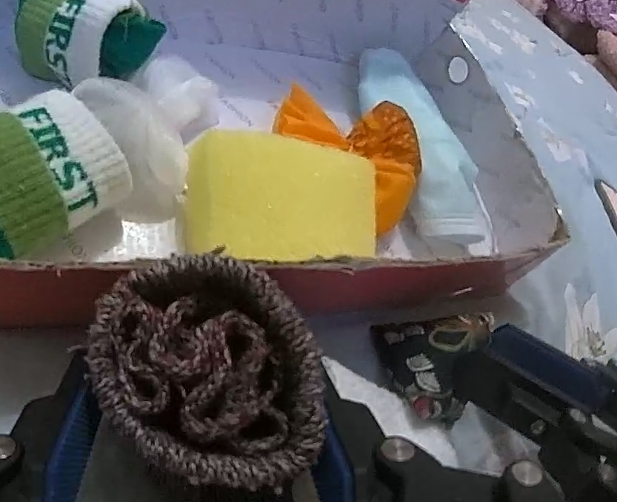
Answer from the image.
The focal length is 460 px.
Say the depth of the spot at <507, 1>. Give it in centimetres. Number only.
Answer: 98.8
Depth to the spot at <389, 273>, please. Give it in centimetres. Number only.
Answer: 14.1
Depth-wise, which is further back, the spot at <242, 145> or the spot at <218, 78>?
Answer: spot at <218, 78>
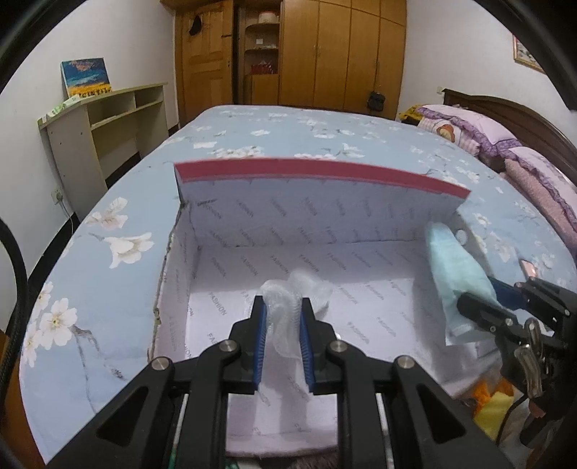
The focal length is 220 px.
Say the depth of the spot at <260, 248>. Give it in centimetres. Number only.
Answer: 20.5
Depth to the spot at <223, 112>, please. Give it in centimetres. Number only.
Answer: 86.6
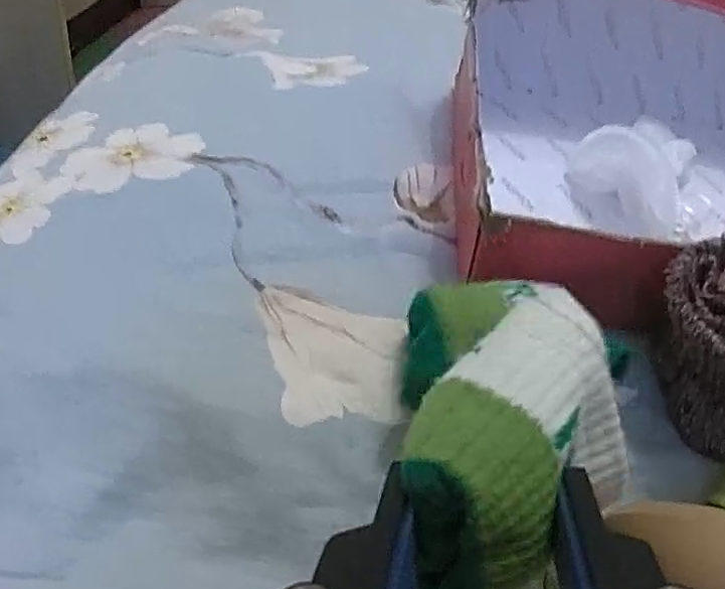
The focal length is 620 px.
Say the depth of the spot at <348, 267>. Give it in centimetres. Number only.
Answer: 22.3
Depth to the spot at <241, 133>, please. Give it in centimetres. Number only.
Answer: 27.9
